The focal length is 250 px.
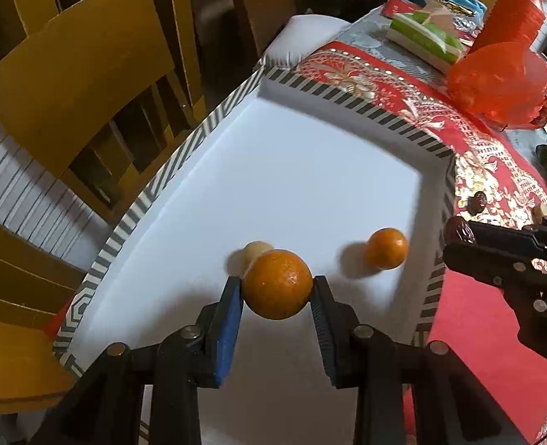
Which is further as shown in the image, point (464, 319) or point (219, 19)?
point (219, 19)

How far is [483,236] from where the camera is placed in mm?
115

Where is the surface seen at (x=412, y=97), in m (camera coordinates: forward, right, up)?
(0.292, 0.198, 0.178)

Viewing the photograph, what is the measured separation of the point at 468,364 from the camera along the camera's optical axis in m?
0.156

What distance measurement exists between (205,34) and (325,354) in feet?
2.750

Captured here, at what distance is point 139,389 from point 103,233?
29.63 inches

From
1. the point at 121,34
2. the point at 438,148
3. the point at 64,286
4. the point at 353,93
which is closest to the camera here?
the point at 438,148

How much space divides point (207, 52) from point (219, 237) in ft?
2.434

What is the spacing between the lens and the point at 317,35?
60.5 cm

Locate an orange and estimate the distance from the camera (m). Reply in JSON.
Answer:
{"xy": [386, 253], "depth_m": 0.166}

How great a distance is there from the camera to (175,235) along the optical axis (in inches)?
7.50

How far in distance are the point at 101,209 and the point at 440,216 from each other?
61.5 centimetres

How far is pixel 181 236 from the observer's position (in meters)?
0.191

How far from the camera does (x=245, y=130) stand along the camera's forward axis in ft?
0.781

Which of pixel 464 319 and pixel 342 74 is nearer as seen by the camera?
pixel 464 319

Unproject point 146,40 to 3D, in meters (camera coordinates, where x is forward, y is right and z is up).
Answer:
(0.383, -0.271, 0.381)

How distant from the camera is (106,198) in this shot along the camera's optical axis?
0.604m

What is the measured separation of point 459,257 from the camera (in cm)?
11.0
